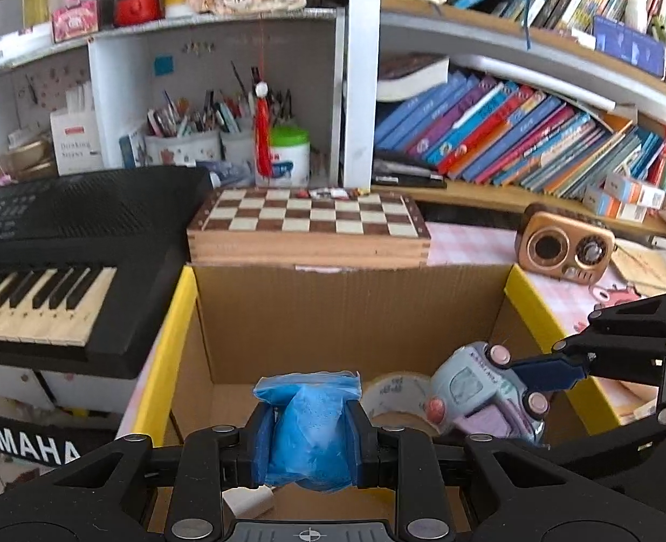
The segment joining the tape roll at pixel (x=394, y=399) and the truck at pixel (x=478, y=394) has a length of 14.0 centimeters.
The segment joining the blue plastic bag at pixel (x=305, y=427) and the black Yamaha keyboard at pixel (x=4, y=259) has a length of 53.2 centimeters.
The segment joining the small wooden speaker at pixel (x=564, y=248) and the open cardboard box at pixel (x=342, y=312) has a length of 35.6 centimeters.
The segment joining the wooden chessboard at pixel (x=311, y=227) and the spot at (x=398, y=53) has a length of 46.0 centimeters.
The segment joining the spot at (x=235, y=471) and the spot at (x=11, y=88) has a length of 107.5 centimeters.
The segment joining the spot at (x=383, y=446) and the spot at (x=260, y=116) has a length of 52.0 centimeters.
